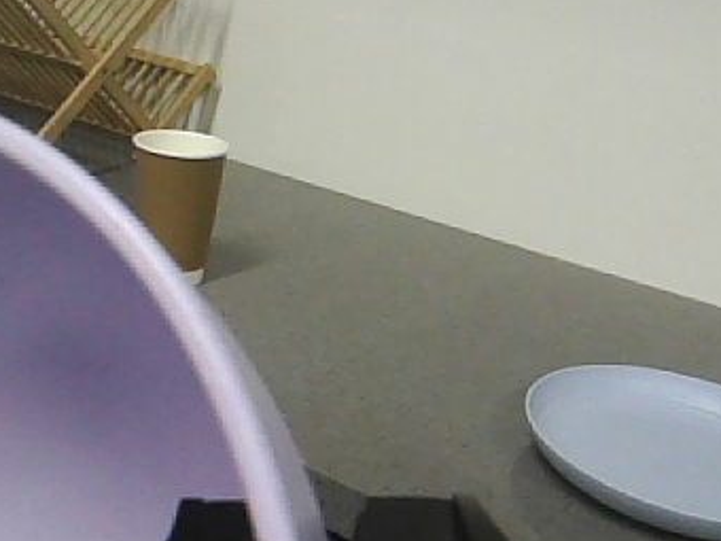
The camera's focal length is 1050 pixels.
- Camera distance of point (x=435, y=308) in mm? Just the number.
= 1030
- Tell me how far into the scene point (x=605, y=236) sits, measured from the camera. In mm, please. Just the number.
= 1216
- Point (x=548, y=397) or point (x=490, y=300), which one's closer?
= point (x=548, y=397)
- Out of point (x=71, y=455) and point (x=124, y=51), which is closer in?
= point (x=71, y=455)
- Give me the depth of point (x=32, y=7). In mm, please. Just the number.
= 1149
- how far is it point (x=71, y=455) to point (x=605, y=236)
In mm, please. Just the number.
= 1106
